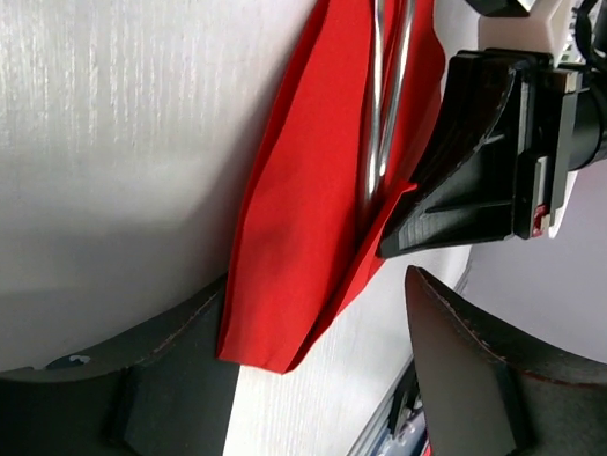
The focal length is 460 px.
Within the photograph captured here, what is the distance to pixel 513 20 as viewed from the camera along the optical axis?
9.16 inches

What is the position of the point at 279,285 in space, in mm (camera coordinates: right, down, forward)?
(-9, 21, 166)

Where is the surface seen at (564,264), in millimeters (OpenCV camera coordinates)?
(434, 61, 726)

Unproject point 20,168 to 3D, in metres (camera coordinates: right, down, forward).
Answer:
(-0.049, -0.010, 0.080)

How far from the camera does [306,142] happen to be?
0.518 ft

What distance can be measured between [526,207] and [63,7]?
9.06 inches

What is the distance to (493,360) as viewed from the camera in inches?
2.89

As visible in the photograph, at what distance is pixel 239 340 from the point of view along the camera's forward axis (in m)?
0.144

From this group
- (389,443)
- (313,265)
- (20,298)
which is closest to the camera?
(20,298)

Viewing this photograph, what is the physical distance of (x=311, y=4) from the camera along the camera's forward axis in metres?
0.141

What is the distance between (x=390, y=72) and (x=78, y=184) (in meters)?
0.147

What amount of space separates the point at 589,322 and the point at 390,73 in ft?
2.366

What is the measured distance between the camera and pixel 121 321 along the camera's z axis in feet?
0.362

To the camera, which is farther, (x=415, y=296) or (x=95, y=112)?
(x=415, y=296)

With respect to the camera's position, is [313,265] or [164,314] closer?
[164,314]

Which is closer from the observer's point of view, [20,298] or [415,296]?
[20,298]

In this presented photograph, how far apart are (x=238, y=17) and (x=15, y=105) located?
60mm

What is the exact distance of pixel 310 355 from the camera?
227mm

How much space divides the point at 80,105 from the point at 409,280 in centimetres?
10.1

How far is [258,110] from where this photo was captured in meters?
0.133

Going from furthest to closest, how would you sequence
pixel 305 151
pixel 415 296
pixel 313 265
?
pixel 313 265 → pixel 305 151 → pixel 415 296

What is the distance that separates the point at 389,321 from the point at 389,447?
20.8 centimetres

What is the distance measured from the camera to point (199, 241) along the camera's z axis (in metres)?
0.127
